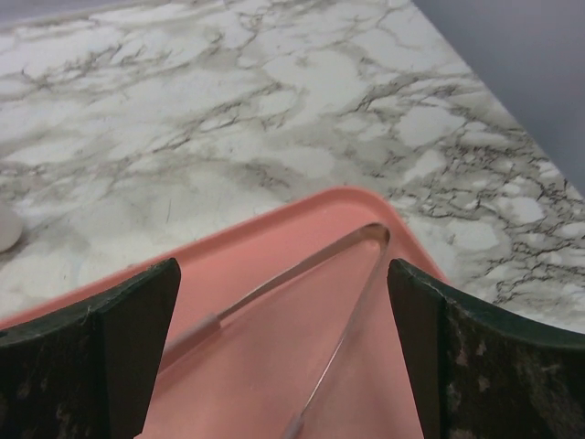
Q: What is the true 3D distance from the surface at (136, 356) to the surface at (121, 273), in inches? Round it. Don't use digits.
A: Five inches
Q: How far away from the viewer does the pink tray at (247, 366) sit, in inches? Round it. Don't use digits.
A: Eight inches
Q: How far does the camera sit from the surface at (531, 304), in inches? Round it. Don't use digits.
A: Eight inches
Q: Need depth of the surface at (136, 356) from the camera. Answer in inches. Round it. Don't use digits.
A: Four inches
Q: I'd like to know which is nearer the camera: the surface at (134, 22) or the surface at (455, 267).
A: The surface at (455, 267)
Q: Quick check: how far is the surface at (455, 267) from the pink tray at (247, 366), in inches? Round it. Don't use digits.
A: Five inches
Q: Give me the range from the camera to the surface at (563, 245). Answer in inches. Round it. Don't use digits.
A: Nine inches
